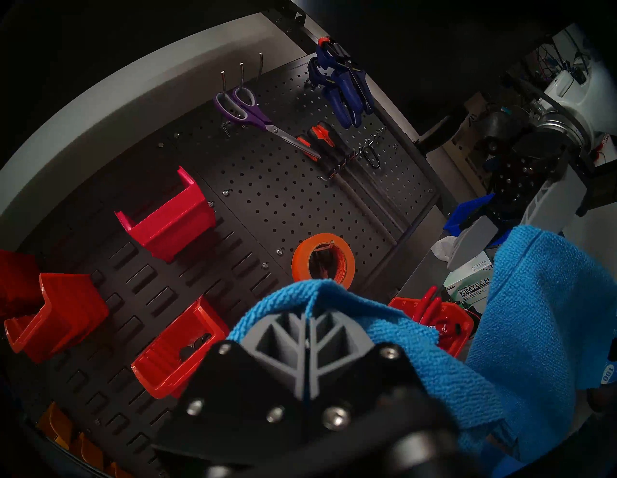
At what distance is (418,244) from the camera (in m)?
0.559

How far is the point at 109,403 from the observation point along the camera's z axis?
30.6cm

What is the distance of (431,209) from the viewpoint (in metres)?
0.612

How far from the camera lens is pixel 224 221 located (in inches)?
16.79

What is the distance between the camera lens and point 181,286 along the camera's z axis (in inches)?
15.11

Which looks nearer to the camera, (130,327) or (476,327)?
(130,327)

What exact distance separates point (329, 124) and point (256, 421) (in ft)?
1.919

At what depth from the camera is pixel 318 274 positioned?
44.7 centimetres

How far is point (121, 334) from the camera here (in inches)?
13.29

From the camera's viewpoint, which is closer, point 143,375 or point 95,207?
point 143,375

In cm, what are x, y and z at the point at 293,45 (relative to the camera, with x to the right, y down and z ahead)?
(-4.6, -63.8, 69.1)

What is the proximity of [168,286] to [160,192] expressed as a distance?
0.168 meters

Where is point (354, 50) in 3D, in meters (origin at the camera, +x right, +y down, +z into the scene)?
(0.083, -0.335, 0.373)

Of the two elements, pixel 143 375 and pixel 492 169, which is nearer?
pixel 143 375

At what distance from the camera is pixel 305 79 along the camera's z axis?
1.787 ft

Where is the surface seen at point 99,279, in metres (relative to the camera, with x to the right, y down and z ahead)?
(-0.348, 0.066, 0.340)

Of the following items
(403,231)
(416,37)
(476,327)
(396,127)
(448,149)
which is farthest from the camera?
(448,149)

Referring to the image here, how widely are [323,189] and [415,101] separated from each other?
0.785ft

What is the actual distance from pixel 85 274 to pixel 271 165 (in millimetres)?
392

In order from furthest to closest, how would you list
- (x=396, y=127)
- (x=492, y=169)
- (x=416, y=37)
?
(x=492, y=169) > (x=396, y=127) > (x=416, y=37)

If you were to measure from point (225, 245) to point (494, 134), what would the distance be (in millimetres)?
411

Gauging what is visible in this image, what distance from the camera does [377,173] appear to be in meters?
0.558

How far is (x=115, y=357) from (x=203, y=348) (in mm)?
233
